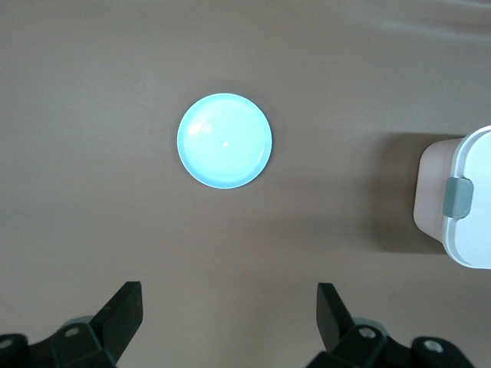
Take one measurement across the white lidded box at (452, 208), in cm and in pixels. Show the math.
Physical size ≈ 20.6 cm
Opposite edges: (452, 140), (452, 257)
Size in the image = 257 − 140 = 117 px
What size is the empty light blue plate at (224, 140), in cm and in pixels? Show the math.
Physical size ≈ 18.7 cm
Opposite edges: (225, 93), (225, 188)
Size in the image = 188 − 93 = 95 px
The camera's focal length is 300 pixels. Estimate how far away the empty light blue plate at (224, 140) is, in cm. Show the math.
Distance from the camera = focal length × physical size / size in the image = 300 × 18.7 / 95 = 59.1 cm
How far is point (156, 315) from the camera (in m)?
0.643
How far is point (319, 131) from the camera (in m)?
0.605
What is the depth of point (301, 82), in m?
0.591
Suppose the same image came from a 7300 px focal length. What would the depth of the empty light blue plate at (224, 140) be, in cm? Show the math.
Distance from the camera = focal length × physical size / size in the image = 7300 × 18.7 / 95 = 1436.9 cm
